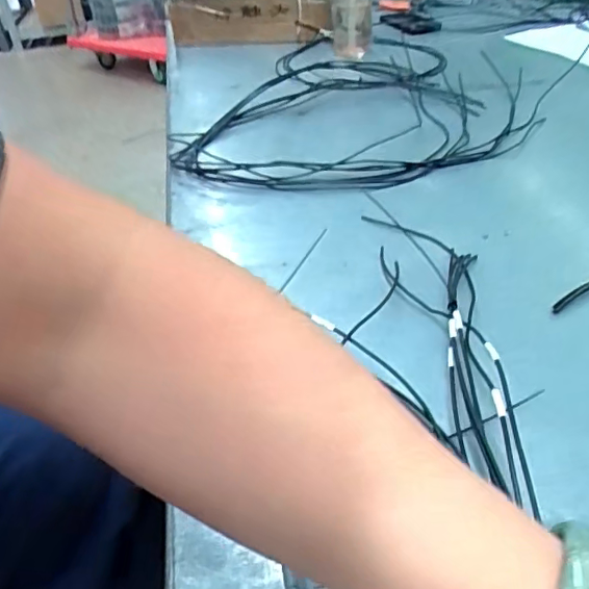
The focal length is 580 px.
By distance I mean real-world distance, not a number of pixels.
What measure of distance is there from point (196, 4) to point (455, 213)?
2.614 ft

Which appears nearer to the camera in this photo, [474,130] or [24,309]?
[24,309]

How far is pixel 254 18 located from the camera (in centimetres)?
114.9

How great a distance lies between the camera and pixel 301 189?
0.679 meters

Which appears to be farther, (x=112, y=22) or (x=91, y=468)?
(x=112, y=22)

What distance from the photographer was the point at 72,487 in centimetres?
35.2

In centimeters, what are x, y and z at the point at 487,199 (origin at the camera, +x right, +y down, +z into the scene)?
(21.4, -10.6, 64.7)

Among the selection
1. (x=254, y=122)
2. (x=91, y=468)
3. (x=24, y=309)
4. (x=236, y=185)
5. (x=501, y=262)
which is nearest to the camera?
(x=24, y=309)

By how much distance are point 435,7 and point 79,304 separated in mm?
1490

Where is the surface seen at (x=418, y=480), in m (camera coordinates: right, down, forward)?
(0.040, 0.060, 0.187)

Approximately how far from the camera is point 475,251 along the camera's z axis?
1.879 ft

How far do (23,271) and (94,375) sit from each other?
0.039 m

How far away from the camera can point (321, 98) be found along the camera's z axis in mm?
904

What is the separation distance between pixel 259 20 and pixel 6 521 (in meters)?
1.066

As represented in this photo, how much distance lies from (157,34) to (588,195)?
194.3cm

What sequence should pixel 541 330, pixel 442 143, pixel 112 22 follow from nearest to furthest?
pixel 541 330
pixel 442 143
pixel 112 22

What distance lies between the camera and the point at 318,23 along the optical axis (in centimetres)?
123.3

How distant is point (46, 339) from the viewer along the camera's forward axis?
0.591 ft

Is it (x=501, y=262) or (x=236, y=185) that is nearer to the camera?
(x=501, y=262)

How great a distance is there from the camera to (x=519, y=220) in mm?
609

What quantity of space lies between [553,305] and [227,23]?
3.056 feet

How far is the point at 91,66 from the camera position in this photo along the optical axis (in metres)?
2.555

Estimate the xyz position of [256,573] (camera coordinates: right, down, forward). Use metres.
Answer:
(-0.020, 0.149, 0.312)
